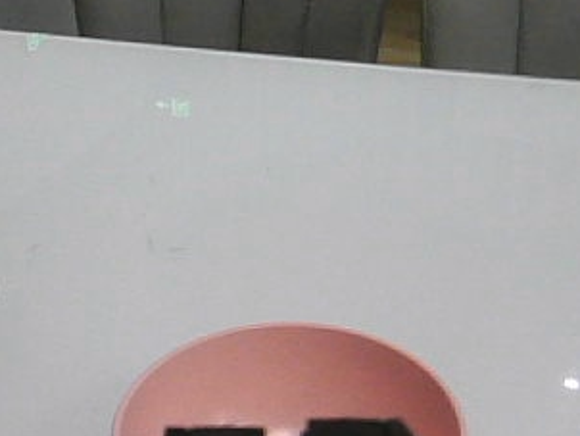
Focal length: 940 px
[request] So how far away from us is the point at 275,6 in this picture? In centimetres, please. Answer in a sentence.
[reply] The camera sees the point at 275,6 at a depth of 141.1 cm.
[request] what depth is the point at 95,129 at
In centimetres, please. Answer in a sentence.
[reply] The camera sees the point at 95,129 at a depth of 78.1 cm.
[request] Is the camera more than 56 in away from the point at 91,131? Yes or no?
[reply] No
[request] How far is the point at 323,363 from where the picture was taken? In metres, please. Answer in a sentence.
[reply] The point at 323,363 lies at roughly 0.428 m from the camera.
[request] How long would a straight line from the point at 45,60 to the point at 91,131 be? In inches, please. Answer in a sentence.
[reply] The estimated distance from the point at 91,131 to the point at 45,60 is 7.8 in.
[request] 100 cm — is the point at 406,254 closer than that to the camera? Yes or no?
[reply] Yes
